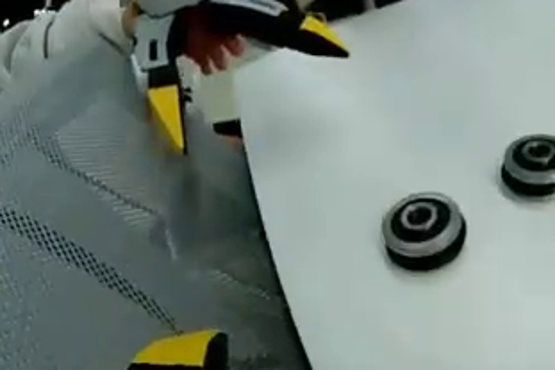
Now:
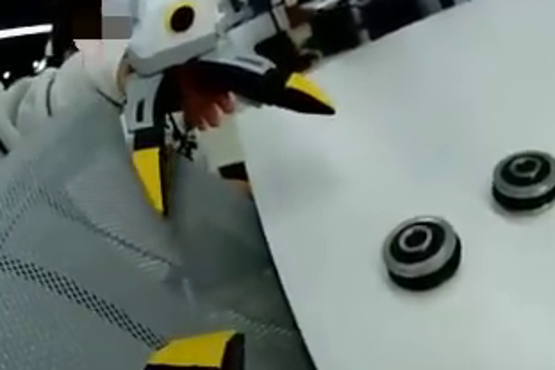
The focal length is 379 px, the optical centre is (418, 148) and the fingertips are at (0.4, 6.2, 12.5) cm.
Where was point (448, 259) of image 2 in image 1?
[452, 241]
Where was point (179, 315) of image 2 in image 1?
[162, 269]
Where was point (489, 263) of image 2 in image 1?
[496, 248]
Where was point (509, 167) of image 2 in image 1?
[521, 149]
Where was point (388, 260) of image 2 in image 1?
[387, 236]
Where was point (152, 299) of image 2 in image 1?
[135, 252]
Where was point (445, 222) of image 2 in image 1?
[451, 201]
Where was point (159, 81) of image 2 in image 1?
[171, 21]
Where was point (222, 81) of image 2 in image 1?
[233, 23]
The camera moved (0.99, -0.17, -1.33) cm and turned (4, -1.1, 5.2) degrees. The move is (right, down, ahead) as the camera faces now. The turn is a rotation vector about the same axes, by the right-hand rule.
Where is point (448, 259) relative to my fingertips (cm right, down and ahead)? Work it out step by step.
Match in image 1: (452, 241)
Lens distortion: small
With the camera's turn undone = (452, 241) rotated by (-4, 1.1, -5.2) degrees = (470, 266)
Parallax in x = 470 - 448 = 22 px
Pixels from centre = 470 - 418 = 52 px
Depth = (focal length * move right - pixels from centre * move ahead) / parallax = (379 * 0.99 - 52 * (-1.33)) / 22 = (375.21 - (-69.16)) / 22 = 444.37 / 22 = 20.2 cm
Right of the camera ~ 1.7 cm
Down from the camera ~ 6.1 cm
Offset = (right, down, depth) - fingertips = (1.7, 6.1, 20.2) - (0.4, 6.2, 12.5) = (1.3, -0.1, 7.7) cm
Is that point where the fingertips would close? no
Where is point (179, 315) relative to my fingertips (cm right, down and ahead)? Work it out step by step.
Match in image 1: (162, 269)
Lens distortion: too large to triangulate
Depth ~ 18.1 cm
Right of the camera ~ -14.6 cm
Down from the camera ~ 10.2 cm
Offset = (right, down, depth) - fingertips = (-14.6, 10.2, 18.1) - (0.4, 6.2, 12.5) = (-15.0, 4.0, 5.6) cm
Is that point where the fingertips would close? no
